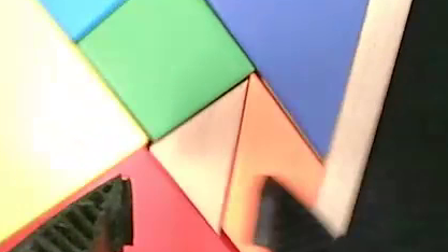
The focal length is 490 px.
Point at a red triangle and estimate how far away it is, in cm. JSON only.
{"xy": [171, 243], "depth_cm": 16.3}
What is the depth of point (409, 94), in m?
0.14
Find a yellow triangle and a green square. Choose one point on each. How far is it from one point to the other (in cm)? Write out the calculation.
Yellow triangle: pixel (47, 119), depth: about 15.3 cm
Green square: pixel (165, 50), depth: about 14.0 cm
Difference across the image: about 4.2 cm
Depth difference = 15.3 - 14.0 = 1.3 cm
Total distance = sqrt(difference across the image^2 + depth difference^2) = sqrt(4.2^2 + 1.3^2) = 4.4 cm
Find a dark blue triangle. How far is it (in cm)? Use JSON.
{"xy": [294, 27], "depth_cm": 13.4}
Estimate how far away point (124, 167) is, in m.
0.15
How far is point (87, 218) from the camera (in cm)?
11.6
